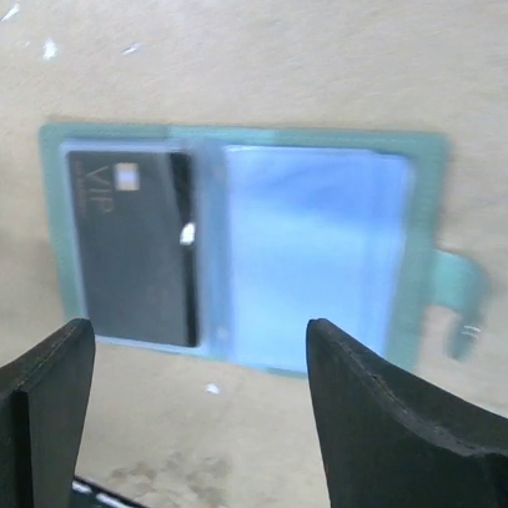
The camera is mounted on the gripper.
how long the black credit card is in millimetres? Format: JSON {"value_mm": 86}
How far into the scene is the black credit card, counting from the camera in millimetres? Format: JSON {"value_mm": 230}
